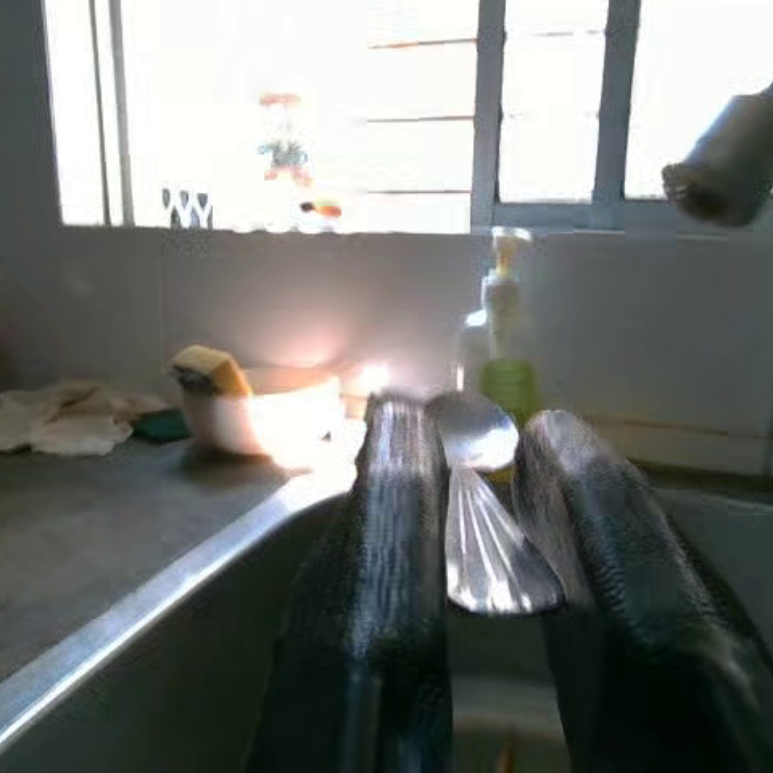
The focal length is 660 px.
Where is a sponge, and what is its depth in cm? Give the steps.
Location: (210, 371)
Opposite edges: (208, 393), (214, 350)
Apparent span = √((214 - 208)² + (393 - 350)²) = 43 px
Actual span ≈ 3.5 cm
Distance from the camera = focal length × actual span / apparent span = 660 × 3.5 / 43 = 53.7 cm
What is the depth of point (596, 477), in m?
0.08
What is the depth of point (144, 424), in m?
0.61
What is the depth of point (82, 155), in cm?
76.1
